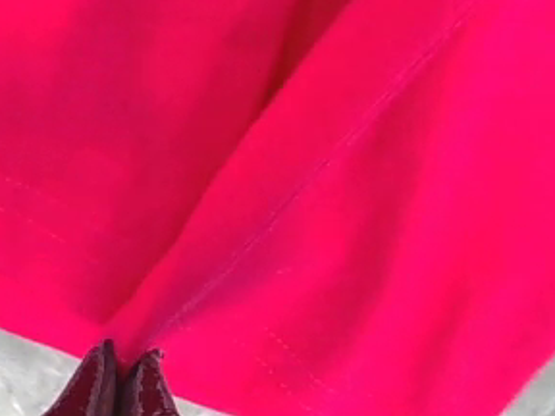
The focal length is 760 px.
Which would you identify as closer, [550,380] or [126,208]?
[126,208]

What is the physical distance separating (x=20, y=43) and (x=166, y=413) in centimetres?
8.2

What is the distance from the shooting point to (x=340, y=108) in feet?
0.502

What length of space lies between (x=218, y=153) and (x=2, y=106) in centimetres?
4.6

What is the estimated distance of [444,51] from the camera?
0.154m

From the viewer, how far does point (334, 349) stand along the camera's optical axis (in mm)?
180

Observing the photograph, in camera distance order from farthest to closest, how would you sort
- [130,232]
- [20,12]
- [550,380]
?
1. [550,380]
2. [130,232]
3. [20,12]

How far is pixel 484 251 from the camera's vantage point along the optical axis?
0.176 metres

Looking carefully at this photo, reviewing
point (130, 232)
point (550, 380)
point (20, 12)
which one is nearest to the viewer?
point (20, 12)

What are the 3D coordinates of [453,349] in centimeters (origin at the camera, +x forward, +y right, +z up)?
(18.3, 4.1, -3.4)

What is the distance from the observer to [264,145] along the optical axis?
156 millimetres

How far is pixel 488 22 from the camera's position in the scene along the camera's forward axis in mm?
154

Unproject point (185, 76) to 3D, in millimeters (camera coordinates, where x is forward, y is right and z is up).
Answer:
(154, -19, 26)

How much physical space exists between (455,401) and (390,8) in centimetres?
9.6

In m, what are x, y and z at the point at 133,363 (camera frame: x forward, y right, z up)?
(0.134, -0.026, -0.028)

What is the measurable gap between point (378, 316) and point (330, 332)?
0.012 m

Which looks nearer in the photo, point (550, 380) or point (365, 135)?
point (365, 135)

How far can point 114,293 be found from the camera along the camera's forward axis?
16.7 centimetres

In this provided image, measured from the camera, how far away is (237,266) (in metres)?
0.168

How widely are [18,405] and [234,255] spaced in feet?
0.238

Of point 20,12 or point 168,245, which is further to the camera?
point 168,245

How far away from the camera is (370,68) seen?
0.492 ft
